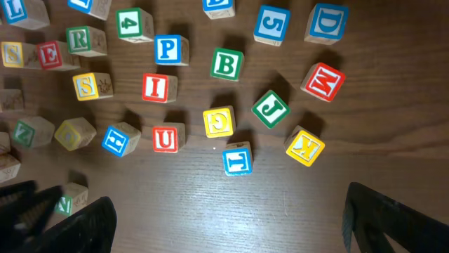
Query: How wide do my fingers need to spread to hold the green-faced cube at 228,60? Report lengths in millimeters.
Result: 32 mm
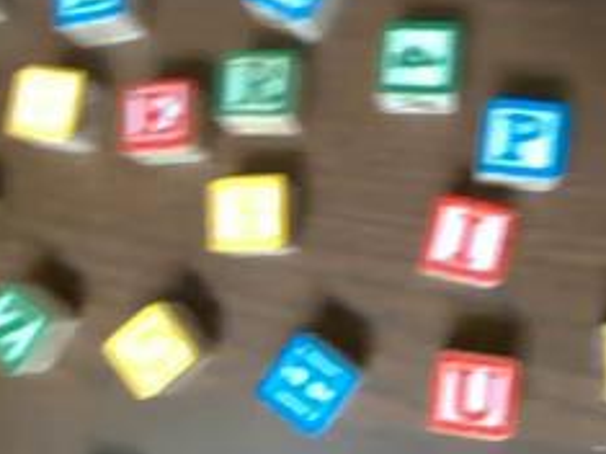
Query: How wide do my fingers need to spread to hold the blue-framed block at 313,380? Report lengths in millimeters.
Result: 32 mm
